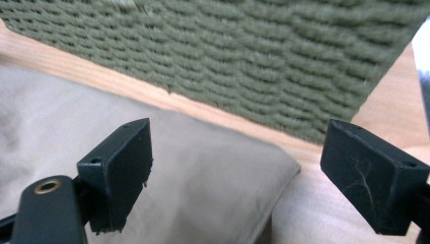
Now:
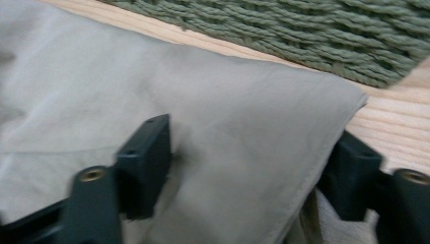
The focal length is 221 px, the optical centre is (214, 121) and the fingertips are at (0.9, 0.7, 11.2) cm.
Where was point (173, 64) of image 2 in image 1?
[160, 128]
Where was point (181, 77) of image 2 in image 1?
[165, 138]
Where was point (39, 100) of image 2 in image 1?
[43, 158]
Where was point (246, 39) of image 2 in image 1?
[219, 104]
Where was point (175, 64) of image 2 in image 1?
[161, 127]
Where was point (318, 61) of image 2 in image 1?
[275, 125]
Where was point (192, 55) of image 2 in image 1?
[174, 120]
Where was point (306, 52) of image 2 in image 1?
[265, 117]
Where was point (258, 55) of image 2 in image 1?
[228, 117]
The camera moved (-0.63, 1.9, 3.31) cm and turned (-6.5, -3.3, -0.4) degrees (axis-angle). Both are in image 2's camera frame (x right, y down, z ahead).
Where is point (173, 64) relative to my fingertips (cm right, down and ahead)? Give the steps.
In image 1: (160, 128)
Lens distortion: small
With the camera's turn undone = (160, 128) rotated by (6.5, 3.3, 0.4) degrees = (173, 103)
Parallax in y = 103 - 64 = 39 px
Pixels from centre = 103 - 121 = -18 px
Depth = (focal length * move down - pixels from centre * move ahead) / parallax = (221 * 1.9 - (-18) * 3.31) / 39 = (419.9 - (-59.58)) / 39 = 479.48 / 39 = 12.3 cm
Right of the camera = (x - centre x) * depth / focal length = (173 - 214) * 12.3 / 221 = -2.3 cm
Down from the camera = (y - centre y) * depth / focal length = (64 - 121) * 12.3 / 221 = -3.2 cm
Offset = (right, down, depth) - fingertips = (-2.3, -3.2, 12.3) - (0.9, 0.7, 11.2) = (-3.2, -3.9, 1.1) cm
Between the fingers? no
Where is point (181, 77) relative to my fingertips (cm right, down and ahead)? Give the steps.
In image 1: (165, 138)
Lens distortion: small
With the camera's turn undone = (165, 138) rotated by (6.5, 3.3, 0.4) degrees = (178, 113)
Parallax in y = 113 - 77 = 36 px
Pixels from centre = 113 - 121 = -8 px
Depth = (focal length * move down - pixels from centre * move ahead) / parallax = (221 * 1.9 - (-8) * 3.31) / 36 = (419.9 - (-26.48)) / 36 = 446.38 / 36 = 12.4 cm
Right of the camera = (x - centre x) * depth / focal length = (181 - 214) * 12.4 / 221 = -1.9 cm
Down from the camera = (y - centre y) * depth / focal length = (77 - 121) * 12.4 / 221 = -2.5 cm
Offset = (right, down, depth) - fingertips = (-1.9, -2.5, 12.4) - (0.9, 0.7, 11.2) = (-2.8, -3.2, 1.2) cm
Between the fingers? no
